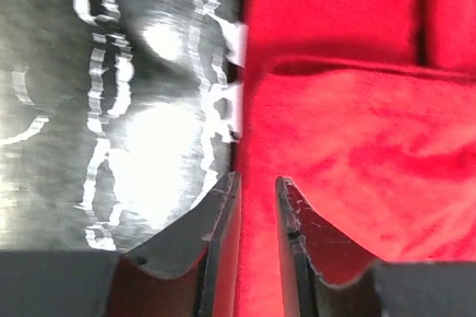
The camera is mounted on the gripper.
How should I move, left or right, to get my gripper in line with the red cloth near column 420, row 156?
right
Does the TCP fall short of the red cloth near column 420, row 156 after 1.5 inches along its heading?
yes
